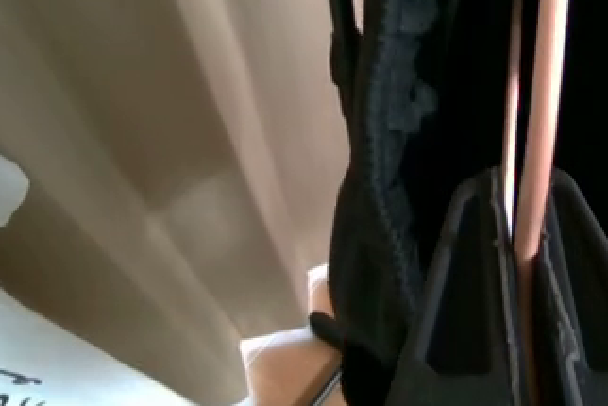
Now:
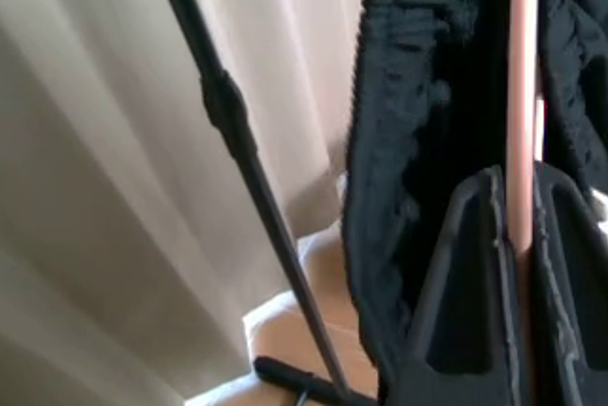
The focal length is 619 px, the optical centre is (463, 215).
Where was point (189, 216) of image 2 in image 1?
[282, 163]
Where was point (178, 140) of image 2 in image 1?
[287, 87]
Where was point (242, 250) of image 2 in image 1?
[322, 205]
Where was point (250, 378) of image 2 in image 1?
[304, 331]
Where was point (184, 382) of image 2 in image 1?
[244, 322]
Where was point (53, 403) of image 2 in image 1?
[128, 318]
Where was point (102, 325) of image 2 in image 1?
[183, 253]
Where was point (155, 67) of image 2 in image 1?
[282, 11]
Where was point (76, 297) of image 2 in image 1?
[166, 222]
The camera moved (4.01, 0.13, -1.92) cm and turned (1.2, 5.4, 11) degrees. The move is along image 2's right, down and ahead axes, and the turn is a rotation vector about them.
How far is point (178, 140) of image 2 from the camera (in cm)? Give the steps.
Match in image 1: (287, 87)
Lens distortion: small
Without the rotation = (287, 87) rotated by (-1.2, -5.4, -11) degrees = (202, 139)
Shift in x = 202 - 178 = 24 px
Pixels from centre = 202 - 463 = -261 px
Depth = (focal length * move right - pixels from centre * move ahead) / shift = (619 * 4.01 - (-261) * (-1.92)) / 24 = (2482.19 - 501.12) / 24 = 1981.07 / 24 = 82.5 cm
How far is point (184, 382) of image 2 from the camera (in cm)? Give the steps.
Match in image 1: (244, 322)
Lens distortion: small
Without the rotation = (244, 322) rotated by (-1.2, -5.4, -11) degrees = (202, 387)
Shift in x = 202 - 184 = 18 px
Pixels from centre = 202 - 463 = -261 px
Depth = (focal length * move right - pixels from centre * move ahead) / shift = (619 * 4.01 - (-261) * (-1.92)) / 18 = (2482.19 - 501.12) / 18 = 1981.07 / 18 = 110.1 cm
